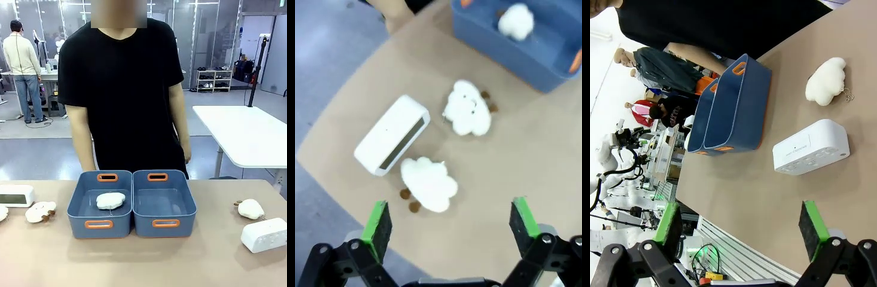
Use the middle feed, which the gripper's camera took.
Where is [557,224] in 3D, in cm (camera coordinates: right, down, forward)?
(23.5, 16.2, 36.3)

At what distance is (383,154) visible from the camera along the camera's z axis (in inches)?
12.67

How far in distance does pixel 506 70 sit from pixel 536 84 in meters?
0.07

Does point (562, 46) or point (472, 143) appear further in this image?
point (562, 46)

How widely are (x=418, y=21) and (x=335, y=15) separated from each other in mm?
1596

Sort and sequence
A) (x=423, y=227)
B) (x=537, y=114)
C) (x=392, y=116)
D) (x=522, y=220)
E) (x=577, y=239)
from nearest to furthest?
(x=577, y=239)
(x=522, y=220)
(x=392, y=116)
(x=423, y=227)
(x=537, y=114)

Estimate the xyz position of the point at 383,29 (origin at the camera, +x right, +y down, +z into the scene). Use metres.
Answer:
(-0.427, -0.857, 1.450)

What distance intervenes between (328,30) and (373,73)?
1541 millimetres

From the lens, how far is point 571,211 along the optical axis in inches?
14.42

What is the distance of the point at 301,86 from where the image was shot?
1.39 m

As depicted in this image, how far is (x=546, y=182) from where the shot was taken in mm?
379

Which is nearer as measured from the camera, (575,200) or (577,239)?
(577,239)

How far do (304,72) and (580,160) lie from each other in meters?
1.80

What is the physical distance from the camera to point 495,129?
398 millimetres

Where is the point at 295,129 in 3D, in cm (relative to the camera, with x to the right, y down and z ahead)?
(-103.3, -9.9, 132.5)

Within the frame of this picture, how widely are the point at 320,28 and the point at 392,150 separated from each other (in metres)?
1.80

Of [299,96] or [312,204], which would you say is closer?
[312,204]

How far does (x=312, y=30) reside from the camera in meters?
1.49

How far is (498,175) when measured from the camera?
38.4cm

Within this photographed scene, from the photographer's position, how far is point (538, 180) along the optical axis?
1.247 feet

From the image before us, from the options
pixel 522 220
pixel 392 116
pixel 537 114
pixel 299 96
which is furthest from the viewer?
pixel 299 96

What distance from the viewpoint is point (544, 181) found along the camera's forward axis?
379 mm

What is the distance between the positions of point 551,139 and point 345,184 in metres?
0.41
